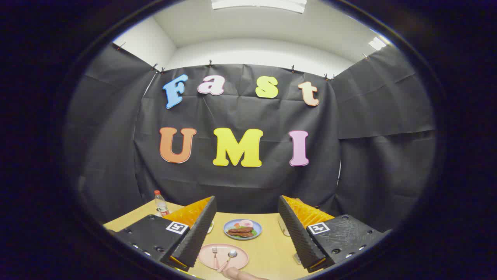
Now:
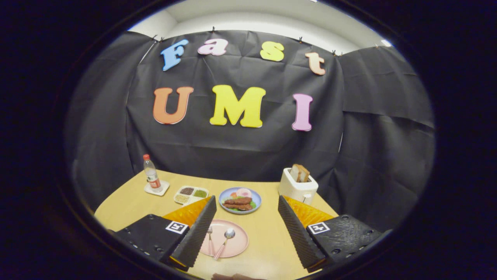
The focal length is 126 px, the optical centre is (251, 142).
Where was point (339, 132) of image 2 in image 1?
[337, 160]
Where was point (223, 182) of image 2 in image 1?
[227, 215]
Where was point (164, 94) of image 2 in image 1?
[169, 134]
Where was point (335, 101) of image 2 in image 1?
[331, 130]
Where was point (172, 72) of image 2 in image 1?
[176, 111]
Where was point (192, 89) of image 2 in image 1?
[194, 131]
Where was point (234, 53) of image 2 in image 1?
[231, 92]
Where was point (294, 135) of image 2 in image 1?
[292, 171]
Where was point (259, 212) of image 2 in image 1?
[259, 238]
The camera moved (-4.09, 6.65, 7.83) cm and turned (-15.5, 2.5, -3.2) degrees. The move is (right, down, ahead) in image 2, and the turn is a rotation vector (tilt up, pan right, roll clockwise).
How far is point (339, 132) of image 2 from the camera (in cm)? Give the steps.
Same point in image 1: (337, 160)
Lens distortion: too large to triangulate
Depth by eye ≈ 85.0 cm
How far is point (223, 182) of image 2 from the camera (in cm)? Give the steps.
Same point in image 1: (227, 215)
Lens distortion: too large to triangulate
Depth by eye ≈ 69.7 cm
